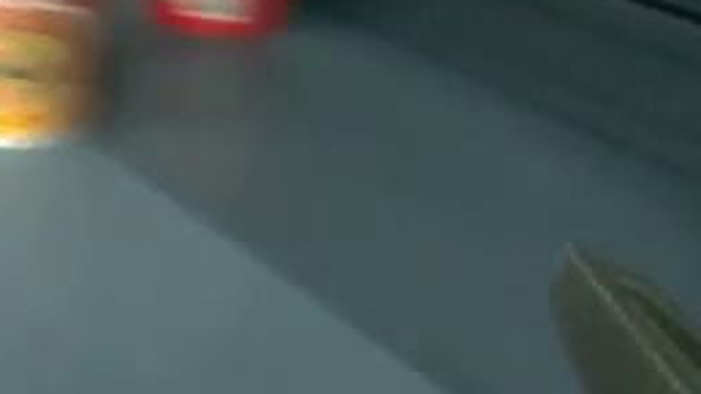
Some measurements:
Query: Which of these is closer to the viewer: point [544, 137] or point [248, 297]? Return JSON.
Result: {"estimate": "point [248, 297]"}
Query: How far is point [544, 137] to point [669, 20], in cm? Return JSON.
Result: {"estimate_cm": 6.1}
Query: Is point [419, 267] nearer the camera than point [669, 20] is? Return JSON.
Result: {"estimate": true}
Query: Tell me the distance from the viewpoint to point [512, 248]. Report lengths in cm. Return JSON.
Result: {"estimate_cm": 34.3}
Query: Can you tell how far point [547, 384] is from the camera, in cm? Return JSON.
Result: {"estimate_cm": 29.2}
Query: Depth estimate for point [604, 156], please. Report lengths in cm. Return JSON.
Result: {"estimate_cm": 39.6}
